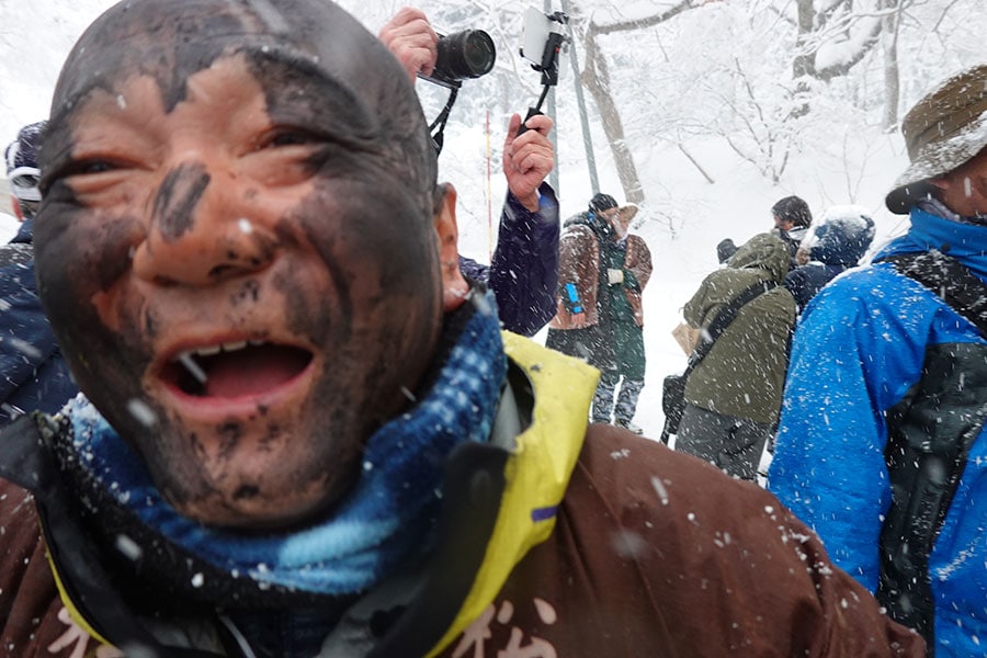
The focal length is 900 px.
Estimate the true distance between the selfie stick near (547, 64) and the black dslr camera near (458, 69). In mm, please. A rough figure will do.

189 mm.

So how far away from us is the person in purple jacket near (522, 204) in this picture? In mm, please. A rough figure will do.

979 mm.

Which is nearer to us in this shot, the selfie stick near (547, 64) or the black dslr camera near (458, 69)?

The black dslr camera.

